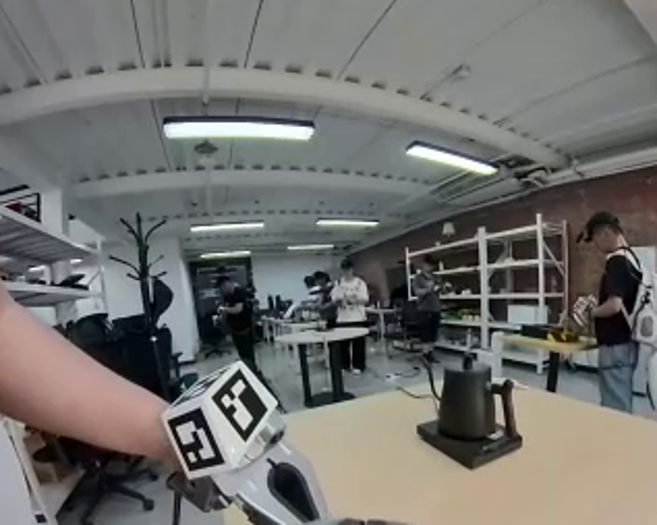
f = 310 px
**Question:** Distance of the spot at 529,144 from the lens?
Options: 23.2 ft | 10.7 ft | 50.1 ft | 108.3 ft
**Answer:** 10.7 ft

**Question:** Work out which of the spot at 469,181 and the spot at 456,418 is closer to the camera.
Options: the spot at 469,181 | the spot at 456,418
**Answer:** the spot at 456,418

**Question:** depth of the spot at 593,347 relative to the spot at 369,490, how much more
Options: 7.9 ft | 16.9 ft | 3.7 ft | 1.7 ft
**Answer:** 3.7 ft

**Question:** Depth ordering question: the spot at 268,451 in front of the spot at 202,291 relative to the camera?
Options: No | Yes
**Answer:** Yes

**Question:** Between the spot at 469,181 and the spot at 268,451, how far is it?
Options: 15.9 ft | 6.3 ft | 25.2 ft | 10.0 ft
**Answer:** 15.9 ft

